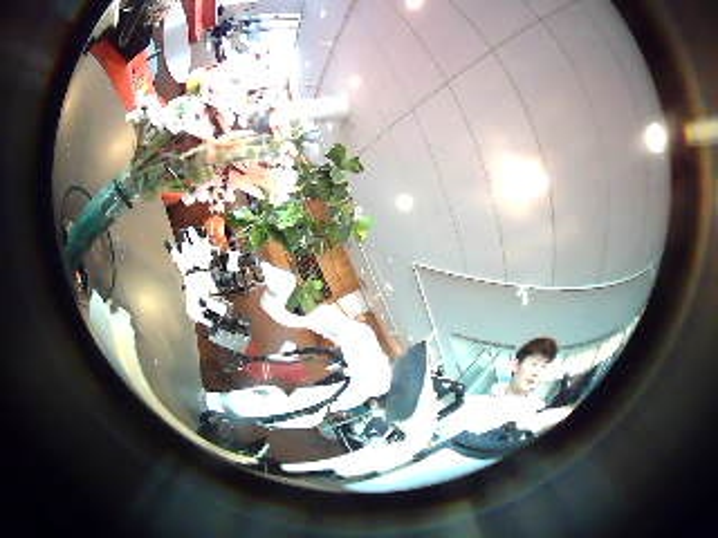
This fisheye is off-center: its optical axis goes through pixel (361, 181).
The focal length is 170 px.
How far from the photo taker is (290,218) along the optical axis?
3.535 feet
